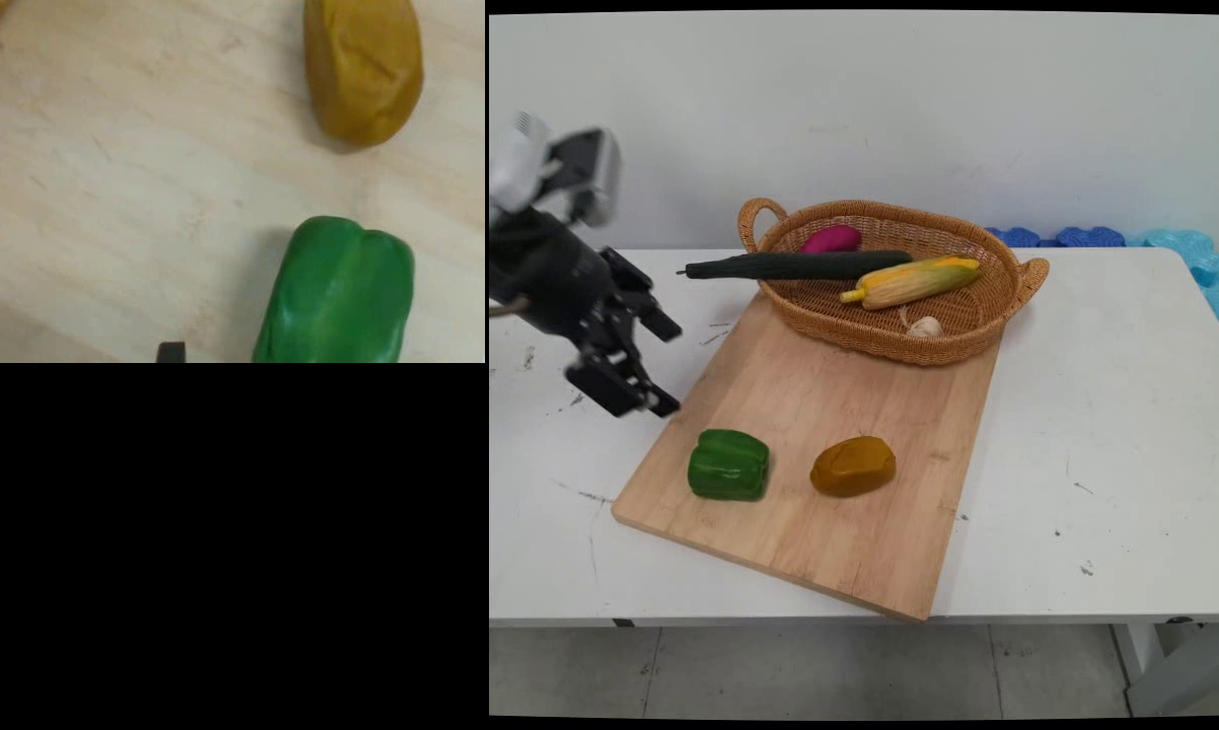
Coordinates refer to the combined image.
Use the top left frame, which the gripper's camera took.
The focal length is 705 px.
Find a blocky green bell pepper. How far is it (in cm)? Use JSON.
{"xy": [334, 309], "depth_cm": 30.3}
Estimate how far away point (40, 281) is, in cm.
36.5
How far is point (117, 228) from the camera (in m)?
0.369
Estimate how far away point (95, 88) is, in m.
0.383
